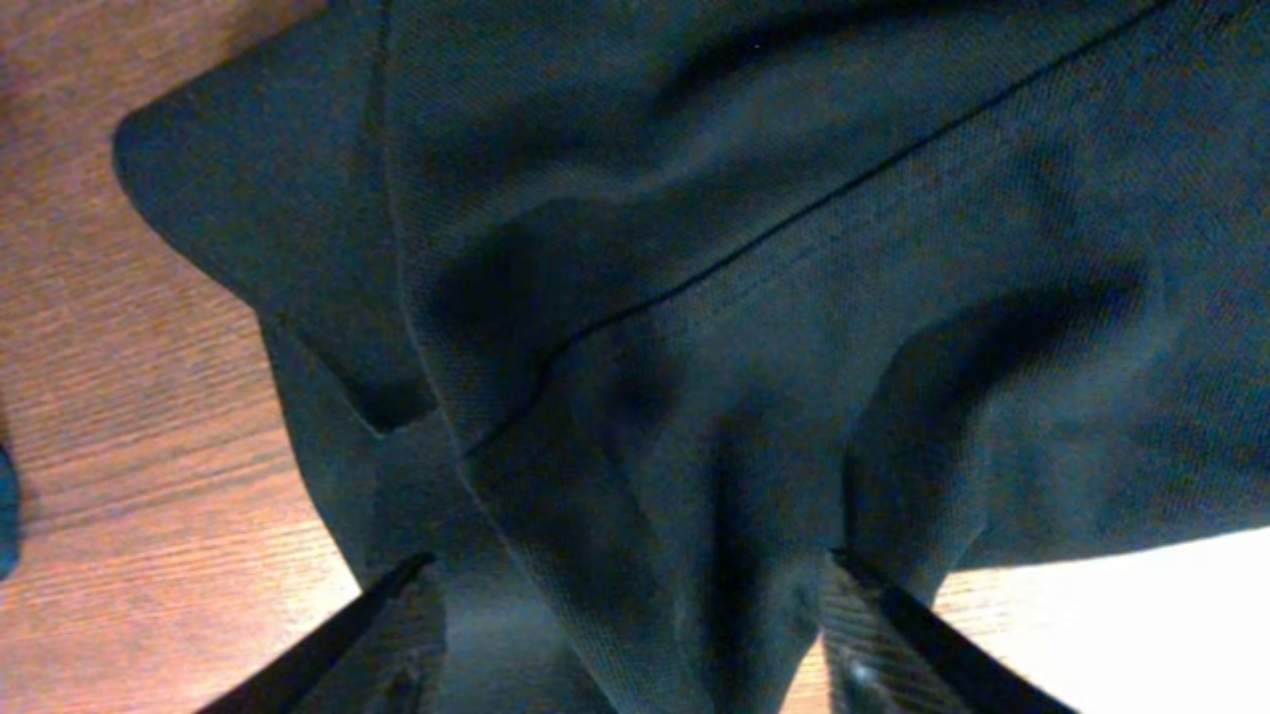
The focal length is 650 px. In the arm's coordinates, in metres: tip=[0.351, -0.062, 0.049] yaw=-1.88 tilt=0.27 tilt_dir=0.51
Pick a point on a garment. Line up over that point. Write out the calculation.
Garment: at (703, 268)
Where the gripper would land: (682, 441)
Gap right in the image ≈ 0.003 m
Gap up in the image ≈ 0.040 m
Image right, in the arm's axes = (cos(yaw), sin(yaw)) = (cos(-1.88), sin(-1.88)) = (-0.304, -0.953)
Image up, in the arm's axes = (-sin(yaw), cos(yaw)) = (0.953, -0.304)
Move = gap right * image right + gap up * image up = 0.003 * (-0.304, -0.953) + 0.040 * (0.953, -0.304) = (0.037, -0.015) m
New position = tip + move = (0.351, -0.062) + (0.037, -0.015) = (0.388, -0.077) m
Length of the move = sqrt(0.037^2 + (-0.015)^2) = 0.040 m
Lined up already (within 0.02 m)? 0.040 >= 0.02, so no
